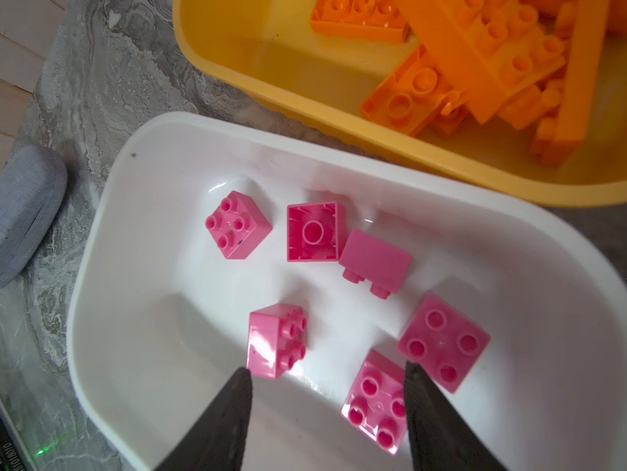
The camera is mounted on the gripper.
<question>The gripper should point straight at the yellow tub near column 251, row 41. How far must it move in each in-plane direction? Roughly is fine. Say it as you would aloud.</question>
<answer>Five centimetres to the left and twelve centimetres up</answer>
<question>The gripper should point straight at the pink brick near column 374, row 406. How far must it move in each in-plane direction? Roughly is fine. Say it as you would aloud.</question>
<answer>Three centimetres to the right and five centimetres down</answer>
<question>The gripper should point straight at the orange lego near column 371, row 20. How far must it move in each in-plane direction? Roughly is fine. Say it as you would aloud.</question>
<answer>Three centimetres to the right and twelve centimetres up</answer>
<question>Along the gripper's forward direction, how far do the fingertips have left to the pink brick near column 374, row 406? Roughly is fine. Say it as you would aloud.</question>
<answer>Two centimetres</answer>
<question>How far in front of the tool tip does the orange lego near column 371, row 20 sit along the gripper's axis, ignoring sideways offset? Roughly is fine. Say it as you would aloud.</question>
<answer>Fourteen centimetres</answer>
<question>Please tell me the depth of the yellow tub as seen from the camera. Roughly is fine. Say it as you would aloud.</question>
<answer>Nineteen centimetres</answer>
